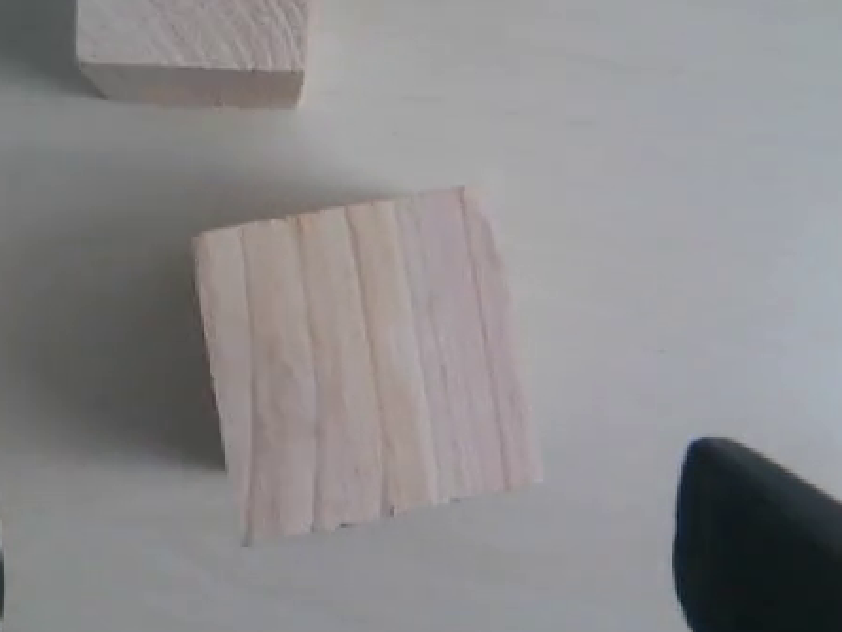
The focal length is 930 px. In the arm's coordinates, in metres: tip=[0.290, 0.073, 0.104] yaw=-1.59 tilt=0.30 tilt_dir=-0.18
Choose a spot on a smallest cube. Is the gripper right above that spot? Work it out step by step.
Smallest cube: at (364, 339)
Spot straight below the gripper: (308, 420)
Error right in the picture ~ 0.011 m
Error up in the picture ~ 0.015 m
Picture right, in the arm's axes = (cos(yaw), sin(yaw)) = (cos(-1.59), sin(-1.59)) = (-0.019, -1.000)
Picture up, in the arm's axes = (-sin(yaw), cos(yaw)) = (1.000, -0.019)
Move = error right * picture right + error up * picture up = 0.011 * (-0.019, -1.000) + 0.015 * (1.000, -0.019) = (0.015, -0.011) m
New position = tip + move = (0.290, 0.073) + (0.015, -0.011) = (0.305, 0.062) m
Distance to move = sqrt(0.015**2 + (-0.011)**2) = 0.019 m
Lined up (within 0.02 m)? 0.019 < 0.02, so yes
